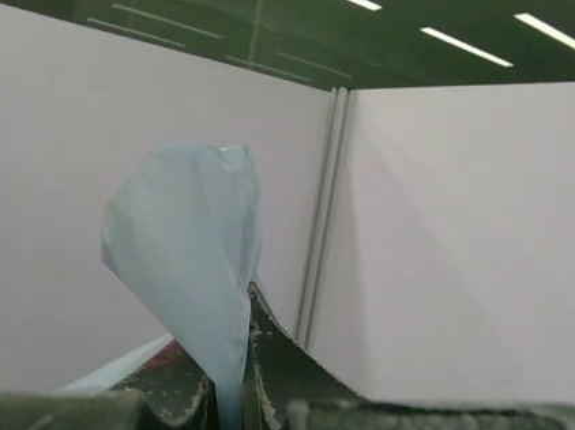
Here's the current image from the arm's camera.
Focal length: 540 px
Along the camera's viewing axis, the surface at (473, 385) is 0.740 metres out.
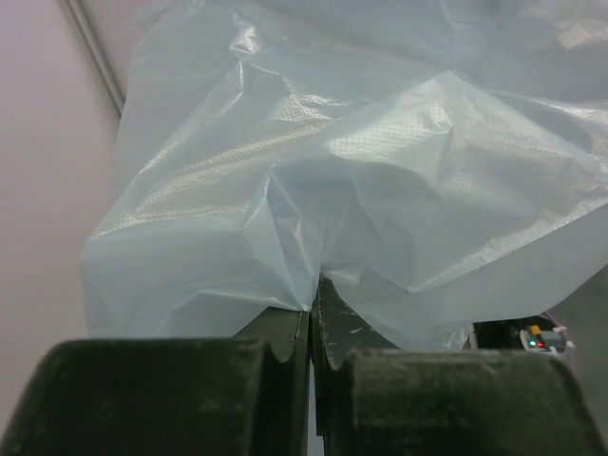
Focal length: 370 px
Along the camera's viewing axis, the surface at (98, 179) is 0.803 metres out.
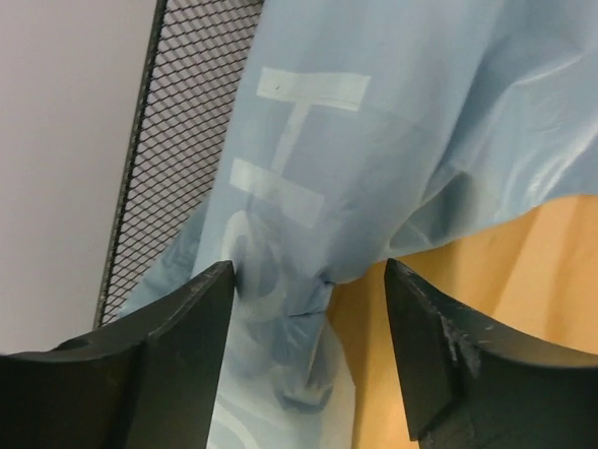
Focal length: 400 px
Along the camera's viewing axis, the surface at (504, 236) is 0.140 metres out.
